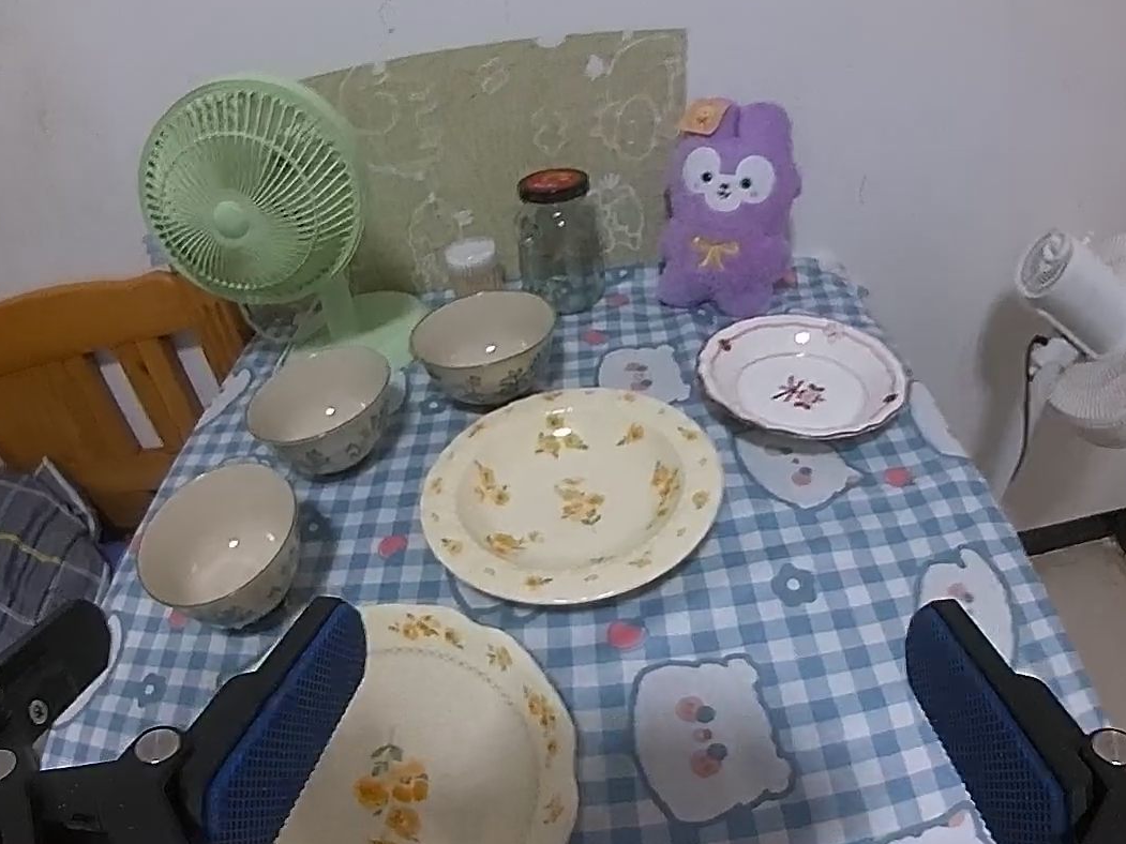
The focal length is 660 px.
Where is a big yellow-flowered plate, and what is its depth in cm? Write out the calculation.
Pixel: (571, 496)
Edge pixels: (423, 526), (720, 467)
Apparent size = sqrt((720 - 423)**2 + (526 - 467)**2) = 303 px
True size ~ 20.4 cm
Distance = focal length * true size / apparent size = 660 * 20.4 / 303 = 44.4 cm
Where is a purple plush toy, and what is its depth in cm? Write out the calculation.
Pixel: (732, 182)
Edge pixels: (670, 204), (789, 213)
Apparent size = sqrt((789 - 670)**2 + (213 - 204)**2) = 119 px
True size ~ 11.9 cm
Distance = focal length * true size / apparent size = 660 * 11.9 / 119 = 66.0 cm
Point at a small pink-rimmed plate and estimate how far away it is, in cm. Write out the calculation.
Pixel: (791, 375)
Edge pixels: (699, 357), (906, 394)
Apparent size = sqrt((906 - 699)**2 + (394 - 357)**2) = 210 px
True size ~ 17.6 cm
Distance = focal length * true size / apparent size = 660 * 17.6 / 210 = 55.3 cm
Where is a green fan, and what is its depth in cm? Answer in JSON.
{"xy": [250, 172], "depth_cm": 42.3}
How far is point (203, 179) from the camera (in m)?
0.415
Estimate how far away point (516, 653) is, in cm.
33.9
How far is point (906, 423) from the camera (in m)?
0.519
